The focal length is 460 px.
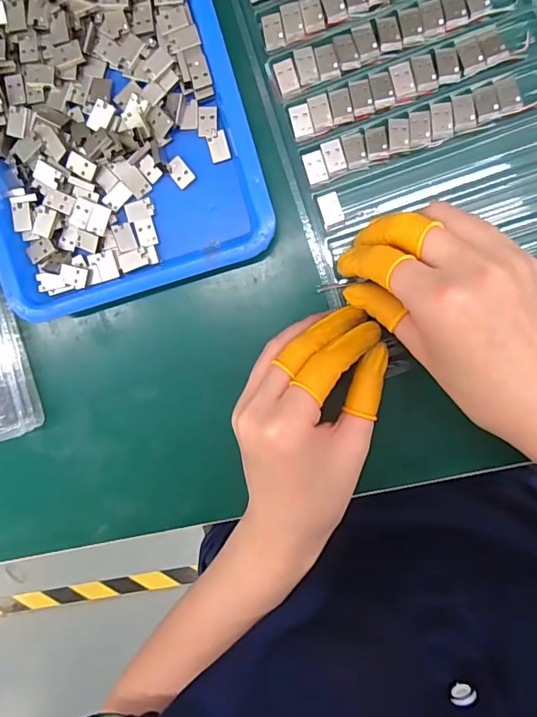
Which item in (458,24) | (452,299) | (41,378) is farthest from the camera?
(41,378)

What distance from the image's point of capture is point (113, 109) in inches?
10.44

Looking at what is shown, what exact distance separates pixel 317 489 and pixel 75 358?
18.1cm

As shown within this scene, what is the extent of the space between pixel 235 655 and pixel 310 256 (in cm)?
22.8

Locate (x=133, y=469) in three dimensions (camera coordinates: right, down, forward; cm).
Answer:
(-9.2, 7.4, 31.6)

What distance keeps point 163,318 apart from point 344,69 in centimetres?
18.7

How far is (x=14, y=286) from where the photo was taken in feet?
0.915

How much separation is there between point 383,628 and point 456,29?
326 millimetres

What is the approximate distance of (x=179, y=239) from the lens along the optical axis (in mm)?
286

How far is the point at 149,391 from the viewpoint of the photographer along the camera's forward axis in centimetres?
30.6

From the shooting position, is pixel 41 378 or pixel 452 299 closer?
pixel 452 299

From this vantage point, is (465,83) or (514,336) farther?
(465,83)

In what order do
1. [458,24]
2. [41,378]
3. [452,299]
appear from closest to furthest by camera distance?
[452,299] < [458,24] < [41,378]

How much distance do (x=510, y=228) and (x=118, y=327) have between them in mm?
255

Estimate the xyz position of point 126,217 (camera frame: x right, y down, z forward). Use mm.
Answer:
(-90, -90, 283)

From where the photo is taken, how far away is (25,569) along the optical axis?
49.22 inches

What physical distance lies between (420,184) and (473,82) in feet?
0.209

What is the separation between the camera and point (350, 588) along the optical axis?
275mm

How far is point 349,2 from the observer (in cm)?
25.0

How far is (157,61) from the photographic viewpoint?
25.8 cm

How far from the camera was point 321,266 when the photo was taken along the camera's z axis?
28.0cm

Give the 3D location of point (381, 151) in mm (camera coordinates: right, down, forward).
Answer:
(66, -121, 261)
